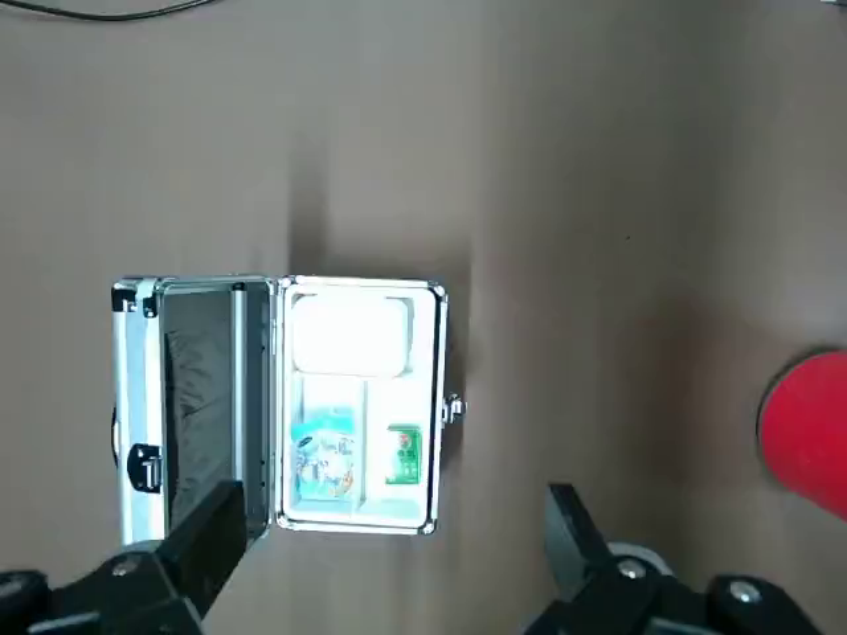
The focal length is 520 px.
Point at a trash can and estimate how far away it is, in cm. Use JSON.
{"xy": [807, 430], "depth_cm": 54.1}
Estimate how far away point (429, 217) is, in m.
0.597
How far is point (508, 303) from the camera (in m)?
0.609
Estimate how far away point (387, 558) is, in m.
0.643
